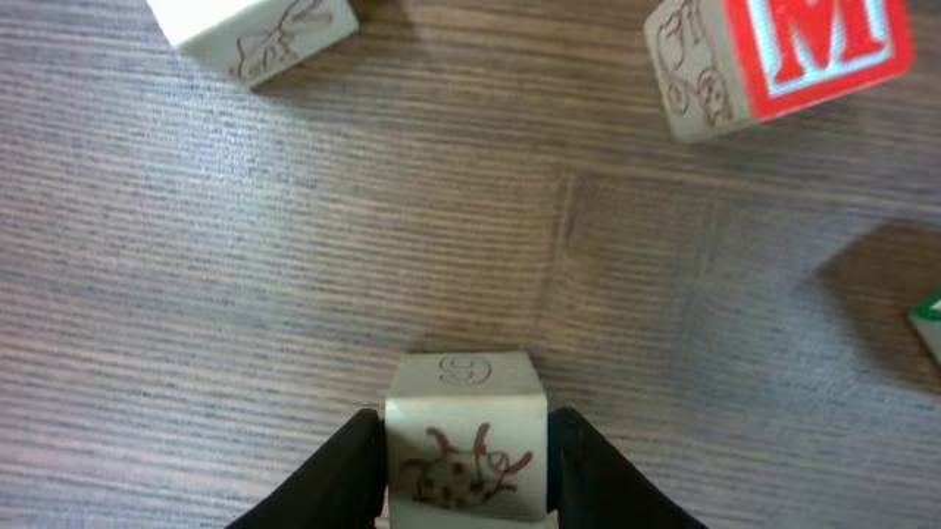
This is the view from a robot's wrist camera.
I'm trying to aim at the pale wooden cube near x=465, y=403 — tell me the sideways and up/down shift. No need to be exact.
Answer: left by 0 millimetres, then up by 12 millimetres
In the gripper frame, what is the left/right and up/down move toward the cream cube near x=250, y=37? No need to be exact.
Answer: left by 41 millimetres, then up by 72 millimetres
How far forward, along the gripper's axis, is the cream cube near x=250, y=37 from the tips of the jaws? No need to be exact.
Answer: 29 millimetres
In a straight line, how far is the brown sketch near x=684, y=43 from the fingertips? No need to be exact.
Answer: 90 millimetres
